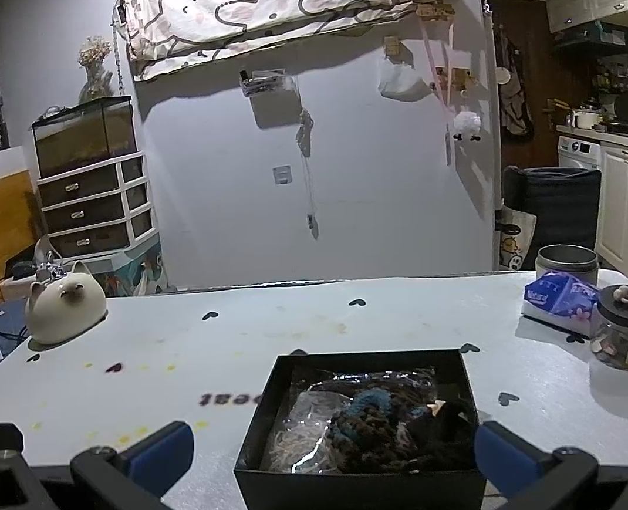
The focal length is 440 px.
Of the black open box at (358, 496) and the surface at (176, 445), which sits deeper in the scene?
The black open box at (358, 496).
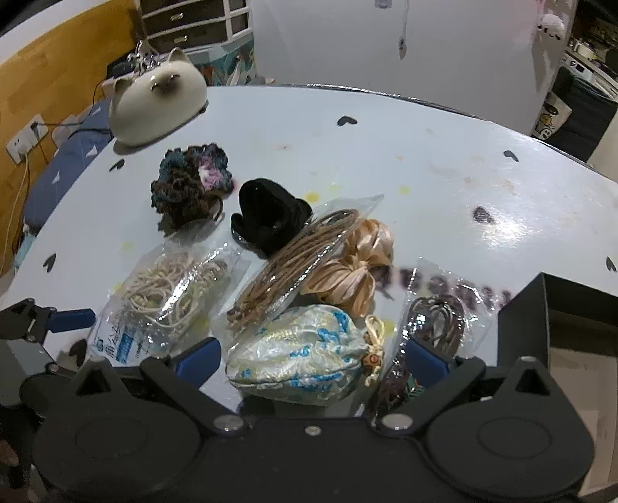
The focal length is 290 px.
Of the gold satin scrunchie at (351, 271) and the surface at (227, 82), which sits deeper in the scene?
The surface at (227, 82).
